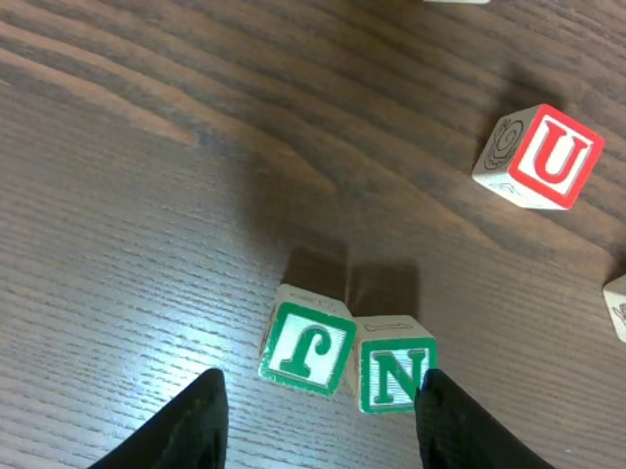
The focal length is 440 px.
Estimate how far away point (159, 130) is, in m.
0.174
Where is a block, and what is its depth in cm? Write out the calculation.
Location: (543, 151)
Opposite edges: (492, 133), (585, 183)
Size in the image = sqrt((585 - 492)^2 + (183 - 133)^2) = 106 px
Real size ≈ 4.1 cm
Depth = focal length * real size / size in the image = 440 * 4.1 / 106 = 17.0 cm
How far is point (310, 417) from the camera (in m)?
0.192
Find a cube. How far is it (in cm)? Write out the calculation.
Location: (308, 338)
Opposite edges: (294, 386), (321, 295)
Size in the image = sqrt((321 - 294)^2 + (386 - 295)^2) = 95 px
Real size ≈ 3.5 cm
Depth = focal length * real size / size in the image = 440 * 3.5 / 95 = 16.2 cm
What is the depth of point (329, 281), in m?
0.187
